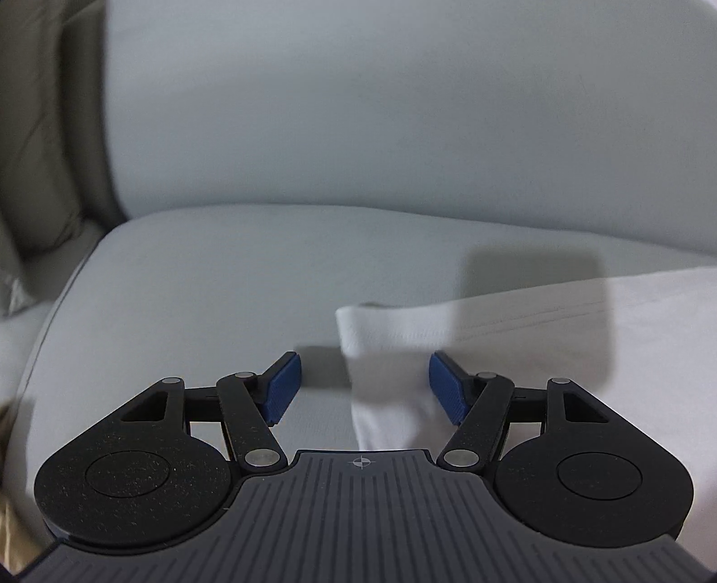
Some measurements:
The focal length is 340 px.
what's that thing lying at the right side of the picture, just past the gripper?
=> it's a piece of white cloth with a stitched edge.
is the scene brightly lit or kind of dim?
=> it's kind of dim, with soft shadows falling across the seat and cloth.
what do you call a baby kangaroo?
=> a joey
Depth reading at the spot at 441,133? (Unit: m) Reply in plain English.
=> Maybe 0.208 m.
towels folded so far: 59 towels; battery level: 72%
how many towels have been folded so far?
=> 59 towels have been folded so far.
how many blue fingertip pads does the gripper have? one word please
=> two
